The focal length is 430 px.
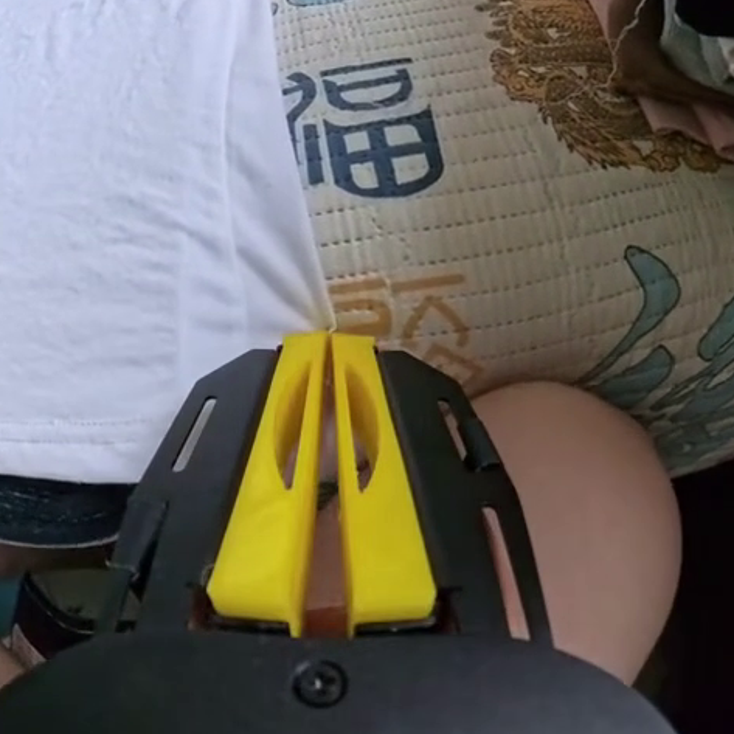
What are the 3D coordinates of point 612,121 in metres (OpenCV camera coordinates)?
(0.137, -0.130, 0.195)

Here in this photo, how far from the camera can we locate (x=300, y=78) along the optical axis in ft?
0.696

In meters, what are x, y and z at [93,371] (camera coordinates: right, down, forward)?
(-0.120, 0.003, 0.167)

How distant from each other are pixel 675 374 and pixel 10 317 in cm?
35.0

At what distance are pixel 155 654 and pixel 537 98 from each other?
26.5 cm

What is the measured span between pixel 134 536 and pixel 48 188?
22.8cm

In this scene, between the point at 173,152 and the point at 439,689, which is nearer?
the point at 439,689

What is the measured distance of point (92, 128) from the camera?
19.8cm

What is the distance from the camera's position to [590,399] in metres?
0.184

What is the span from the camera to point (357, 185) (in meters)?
0.194

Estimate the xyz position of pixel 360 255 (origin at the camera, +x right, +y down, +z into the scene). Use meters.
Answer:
(-0.002, -0.050, 0.191)

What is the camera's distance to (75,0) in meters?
0.237

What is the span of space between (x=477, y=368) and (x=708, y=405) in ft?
0.483

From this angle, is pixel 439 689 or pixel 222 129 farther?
pixel 222 129

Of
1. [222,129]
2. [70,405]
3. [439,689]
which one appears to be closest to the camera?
[439,689]

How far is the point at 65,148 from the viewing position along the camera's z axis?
0.644ft

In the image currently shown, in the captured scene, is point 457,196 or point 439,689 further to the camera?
point 457,196

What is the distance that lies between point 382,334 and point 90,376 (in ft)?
0.437

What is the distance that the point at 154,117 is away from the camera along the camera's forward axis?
195mm

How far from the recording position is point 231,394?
0.094 meters

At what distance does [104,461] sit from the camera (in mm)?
158

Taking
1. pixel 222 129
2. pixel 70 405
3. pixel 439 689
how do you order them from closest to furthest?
pixel 439 689, pixel 70 405, pixel 222 129
